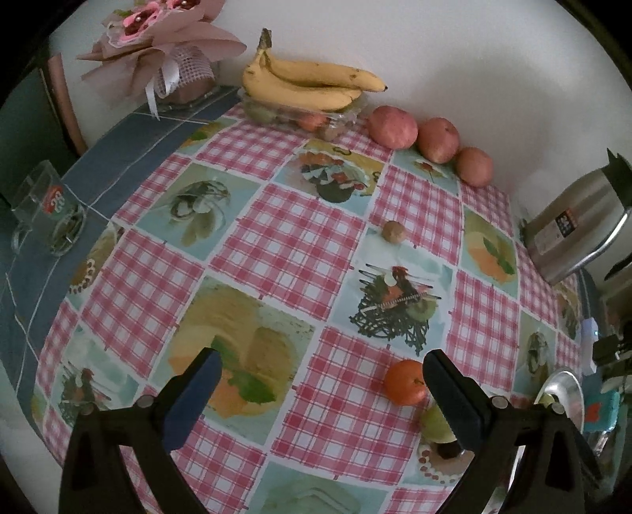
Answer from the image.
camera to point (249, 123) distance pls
12.7 inches.
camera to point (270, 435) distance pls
6.6 inches.
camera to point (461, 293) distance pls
9.8 inches.
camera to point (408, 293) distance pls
9.4 inches.
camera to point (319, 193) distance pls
10.7 inches.
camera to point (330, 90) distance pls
10.9 inches.
